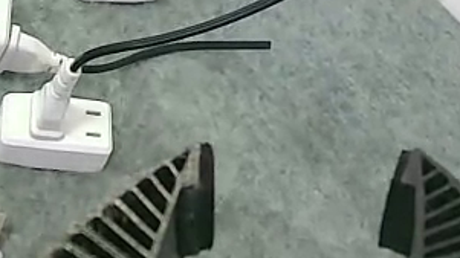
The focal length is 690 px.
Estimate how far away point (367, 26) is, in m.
0.511
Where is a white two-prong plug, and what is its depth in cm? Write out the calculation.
Pixel: (43, 129)
Endpoints: (21, 94), (85, 171)
Span in the image = √((85 - 21)² + (171 - 94)²) = 100 px
Actual span ≈ 4.6 cm
Depth = focal length × actual span / span in the image = 690 × 4.6 / 100 = 31.7 cm
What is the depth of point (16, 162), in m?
0.306
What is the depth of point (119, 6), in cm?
39.8
